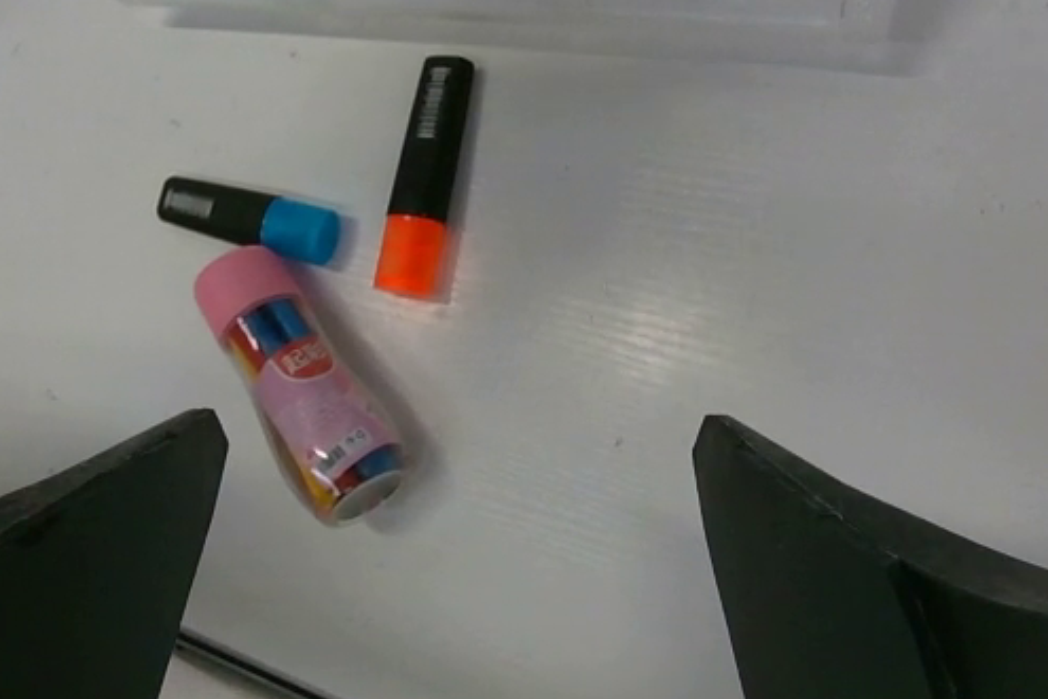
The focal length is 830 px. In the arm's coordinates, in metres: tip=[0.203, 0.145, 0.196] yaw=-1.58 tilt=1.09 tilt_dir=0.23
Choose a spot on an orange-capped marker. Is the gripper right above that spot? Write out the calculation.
Orange-capped marker: at (426, 176)
Where the gripper would land: (677, 450)
Error right in the picture ≈ -0.097 m
Error up in the picture ≈ 0.114 m
Picture right, in the arm's axes = (cos(yaw), sin(yaw)) = (cos(-1.58), sin(-1.58)) = (-0.009, -1.000)
Picture up, in the arm's axes = (-sin(yaw), cos(yaw)) = (1.000, -0.009)
Move = error right × picture right + error up × picture up = -0.097 × (-0.009, -1.000) + 0.114 × (1.000, -0.009) = (0.115, 0.096) m
New position = tip + move = (0.203, 0.145) + (0.115, 0.096) = (0.318, 0.241) m
Distance to move = √(0.115² + 0.096²) = 0.150 m
Lined up (within 0.02 m)? 0.150 ≥ 0.02, so no
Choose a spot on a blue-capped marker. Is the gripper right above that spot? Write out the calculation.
Blue-capped marker: at (250, 219)
Where the gripper would land: (677, 450)
Error right in the picture ≈ -0.187 m
Error up in the picture ≈ 0.106 m
Picture right, in the arm's axes = (cos(yaw), sin(yaw)) = (cos(-1.58), sin(-1.58)) = (-0.009, -1.000)
Picture up, in the arm's axes = (-sin(yaw), cos(yaw)) = (1.000, -0.009)
Move = error right × picture right + error up × picture up = -0.187 × (-0.009, -1.000) + 0.106 × (1.000, -0.009) = (0.108, 0.186) m
New position = tip + move = (0.203, 0.145) + (0.108, 0.186) = (0.311, 0.331) m
Distance to move = √(0.108² + 0.186²) = 0.215 m
Lined up (within 0.02 m)? 0.215 ≥ 0.02, so no
